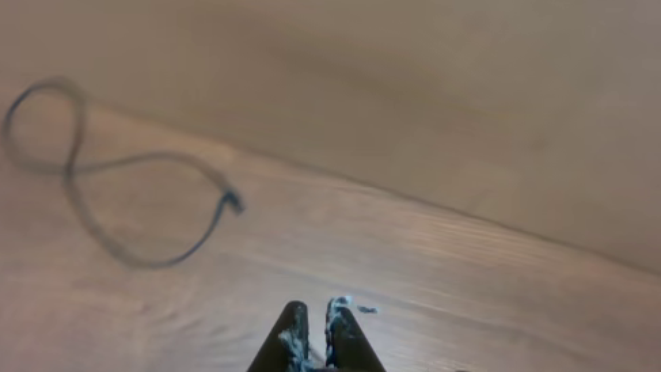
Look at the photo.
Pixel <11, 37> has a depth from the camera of 58.0 cm.
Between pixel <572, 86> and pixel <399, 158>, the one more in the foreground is pixel <572, 86>.
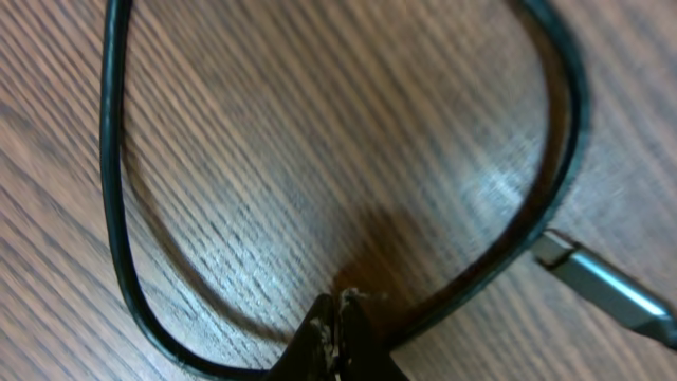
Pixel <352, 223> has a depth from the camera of 9.4 cm.
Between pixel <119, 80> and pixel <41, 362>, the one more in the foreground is pixel <119, 80>.
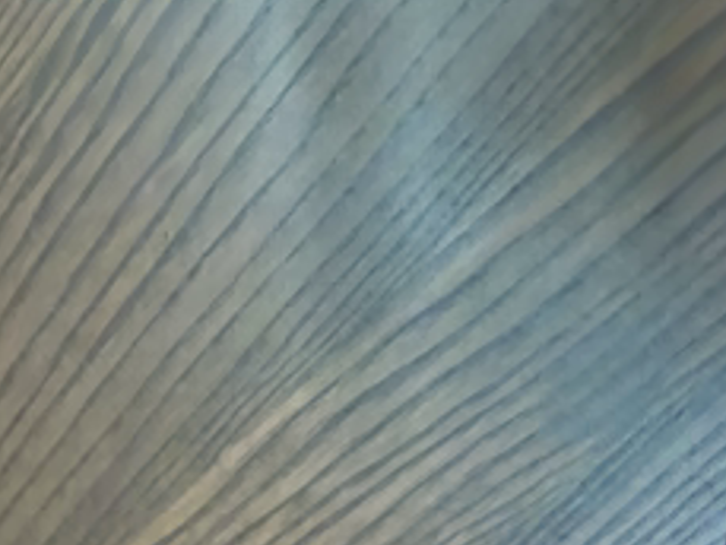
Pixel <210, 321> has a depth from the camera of 30.7 cm.
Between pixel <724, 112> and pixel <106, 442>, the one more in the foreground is pixel <724, 112>.
